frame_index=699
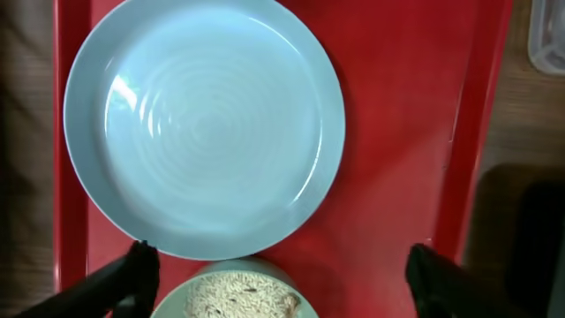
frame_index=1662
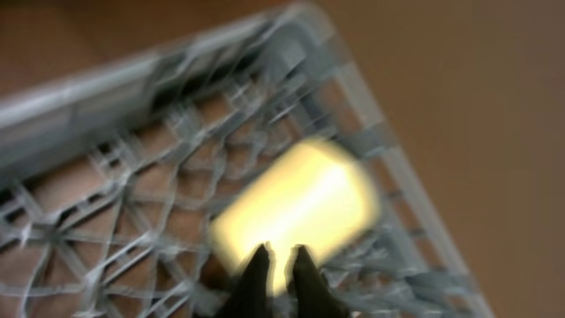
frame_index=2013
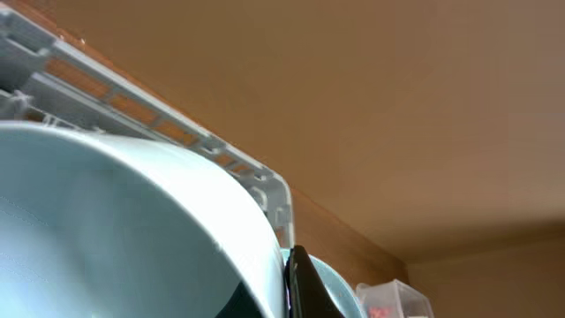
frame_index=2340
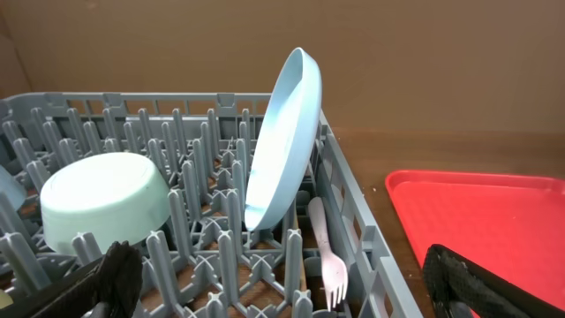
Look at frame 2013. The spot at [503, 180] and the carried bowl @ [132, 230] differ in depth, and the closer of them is the carried bowl @ [132, 230].
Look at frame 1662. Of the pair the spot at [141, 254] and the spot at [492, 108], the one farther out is the spot at [492, 108].
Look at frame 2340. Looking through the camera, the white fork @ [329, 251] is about 27 centimetres away.
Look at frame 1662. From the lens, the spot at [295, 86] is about 32 centimetres away.
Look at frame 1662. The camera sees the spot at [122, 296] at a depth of 23 centimetres.
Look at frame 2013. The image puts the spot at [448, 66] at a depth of 40 centimetres.
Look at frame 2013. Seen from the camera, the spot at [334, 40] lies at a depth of 37 centimetres.
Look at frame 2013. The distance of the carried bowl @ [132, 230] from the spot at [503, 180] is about 78 centimetres.
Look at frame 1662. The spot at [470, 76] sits 31 centimetres from the camera.
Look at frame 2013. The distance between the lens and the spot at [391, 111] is 47 centimetres.
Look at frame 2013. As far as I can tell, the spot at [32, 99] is 27 centimetres from the camera.
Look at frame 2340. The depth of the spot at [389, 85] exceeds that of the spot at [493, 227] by 22 centimetres.
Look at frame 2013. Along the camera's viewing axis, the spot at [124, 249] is 10 centimetres out.
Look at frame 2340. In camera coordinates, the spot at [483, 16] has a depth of 51 centimetres.
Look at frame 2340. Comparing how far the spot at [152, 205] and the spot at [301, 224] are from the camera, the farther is the spot at [301, 224].
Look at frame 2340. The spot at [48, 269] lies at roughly 27 centimetres from the camera.
